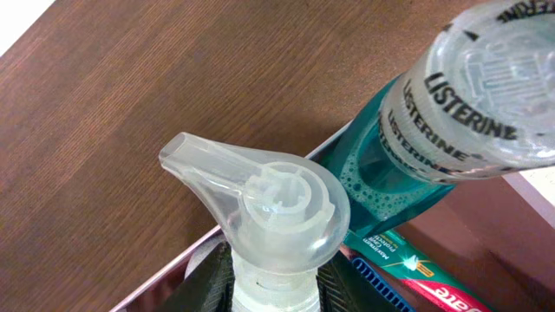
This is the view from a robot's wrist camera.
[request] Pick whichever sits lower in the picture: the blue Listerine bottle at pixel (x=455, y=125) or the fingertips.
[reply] The fingertips.
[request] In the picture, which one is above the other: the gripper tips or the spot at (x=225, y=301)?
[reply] The gripper tips.
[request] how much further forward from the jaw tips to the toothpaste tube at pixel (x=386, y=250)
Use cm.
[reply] 7.5cm.
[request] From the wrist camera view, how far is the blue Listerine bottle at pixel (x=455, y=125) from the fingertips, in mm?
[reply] 69mm.
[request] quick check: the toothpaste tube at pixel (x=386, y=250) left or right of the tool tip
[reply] Right.
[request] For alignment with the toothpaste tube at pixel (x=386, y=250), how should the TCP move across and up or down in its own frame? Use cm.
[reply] 7.5cm right; 7.1cm down.
